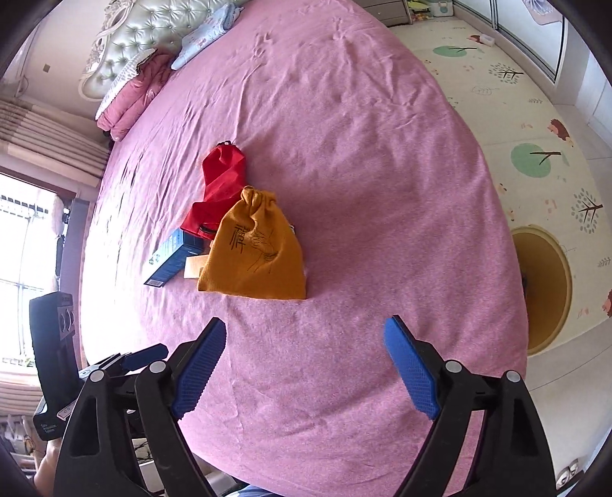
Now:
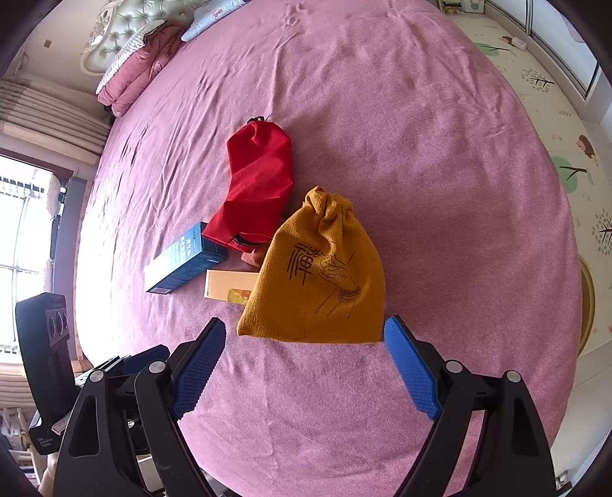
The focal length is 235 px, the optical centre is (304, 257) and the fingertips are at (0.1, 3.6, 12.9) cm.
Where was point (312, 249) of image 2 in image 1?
[245, 227]
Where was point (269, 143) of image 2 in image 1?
[231, 161]
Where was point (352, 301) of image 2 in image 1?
[271, 261]
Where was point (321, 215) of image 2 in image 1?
[249, 204]
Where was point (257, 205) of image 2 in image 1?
[216, 204]
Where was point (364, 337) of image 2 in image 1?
[290, 293]
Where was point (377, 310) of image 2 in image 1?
[296, 270]
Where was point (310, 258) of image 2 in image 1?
[243, 233]
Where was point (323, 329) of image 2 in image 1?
[256, 284]
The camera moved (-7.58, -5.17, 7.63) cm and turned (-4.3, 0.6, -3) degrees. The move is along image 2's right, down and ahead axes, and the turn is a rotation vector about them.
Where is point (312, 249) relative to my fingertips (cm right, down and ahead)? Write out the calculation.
Match in image 1: (245, 227)
Lens distortion: small
With the camera's turn undone = (245, 227) rotated by (4.3, -0.6, 3) degrees = (244, 206)
Parallax in x = 244 − 312 = -68 px
Pixels from centre = 244 − 304 = -60 px
Depth = (focal length × move right − pixels from centre × move ahead) ÷ parallax = (235 × (-7.58) − (-60) × 7.63) ÷ (-68) = (-1781.3 − (-457.8)) ÷ (-68) = -1323.5 ÷ (-68) = 19.5 cm
Right of the camera = (x − centre x) × depth ÷ focal length = (312 − 304) × 19.5 ÷ 235 = 0.7 cm
Down from the camera = (y − centre y) × depth ÷ focal length = (249 − 257) × 19.5 ÷ 235 = -0.7 cm
Offset = (right, down, depth) − fingertips = (0.7, -0.7, 19.5) − (0.1, 3.6, 12.9) = (0.6, -4.3, 6.6) cm
Between the fingers? no
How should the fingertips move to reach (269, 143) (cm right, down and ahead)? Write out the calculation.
Match in image 1: (231, 161)
Lens distortion: too large to triangulate
Depth ≈ 28.6 cm
Right of the camera ≈ -4.6 cm
Down from the camera ≈ -15.2 cm
Offset = (right, down, depth) − fingertips = (-4.6, -15.2, 28.6) − (0.1, 3.6, 12.9) = (-4.7, -18.8, 15.7) cm
Between the fingers? no
